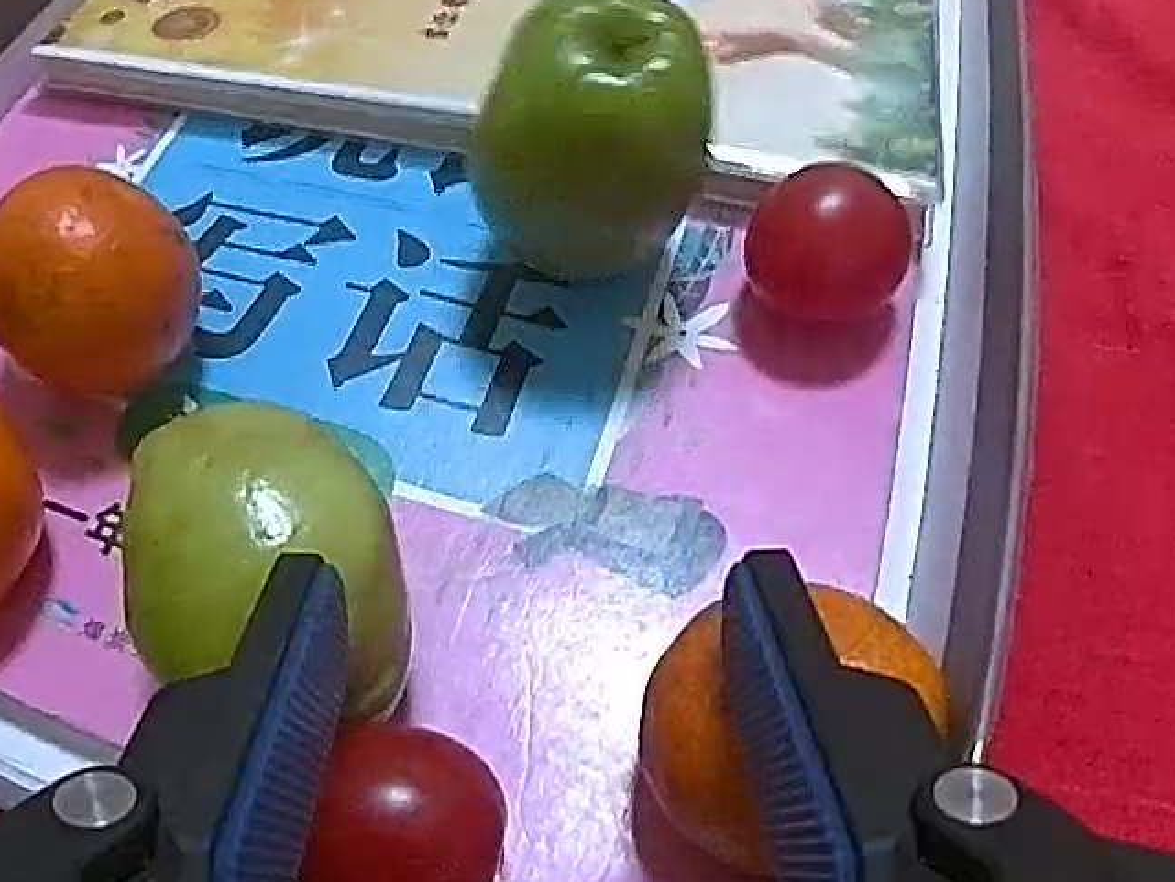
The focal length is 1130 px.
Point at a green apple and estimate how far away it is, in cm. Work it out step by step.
Location: (594, 125)
Edges: (484, 91), (704, 174)
Size in pixels = √((704 − 484)² + (174 − 91)²) = 235 px
Real size ≈ 3.7 cm
Depth = focal length × real size / size in pixels = 1130 × 3.7 / 235 = 17.8 cm
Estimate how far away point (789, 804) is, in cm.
8.3
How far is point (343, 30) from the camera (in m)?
0.246
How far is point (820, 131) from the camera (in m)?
0.216
